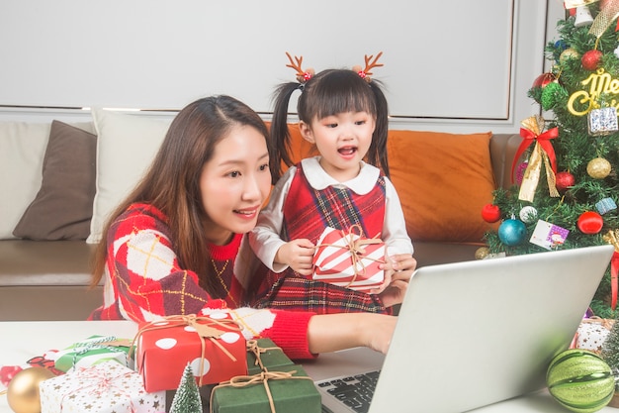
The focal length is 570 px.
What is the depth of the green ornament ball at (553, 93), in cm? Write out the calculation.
Opposite edges: (541, 106), (564, 87)
True size ≈ 10.5 cm
Apparent size = √((564 - 541)² + (106 - 87)²) = 30 px
Depth = focal length · true size / apparent size = 570 · 10.5 / 30 = 199.5 cm
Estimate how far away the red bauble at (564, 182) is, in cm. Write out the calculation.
Opposite edges: (564, 171), (564, 190)
True size ≈ 7.0 cm
Apparent size = 190 - 171 = 19 px
Depth = focal length · true size / apparent size = 570 · 7.0 / 19 = 210.0 cm
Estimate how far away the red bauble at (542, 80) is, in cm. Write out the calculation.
Opposite edges: (531, 87), (553, 74)
True size ≈ 9.6 cm
Apparent size = √((553 - 531)² + (87 - 74)²) = 26 px
Depth = focal length · true size / apparent size = 570 · 9.6 / 26 = 210.5 cm
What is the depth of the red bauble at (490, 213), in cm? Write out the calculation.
Opposite edges: (490, 203), (490, 223)
True size ≈ 7.8 cm
Apparent size = 223 - 203 = 20 px
Depth = focal length · true size / apparent size = 570 · 7.8 / 20 = 222.3 cm
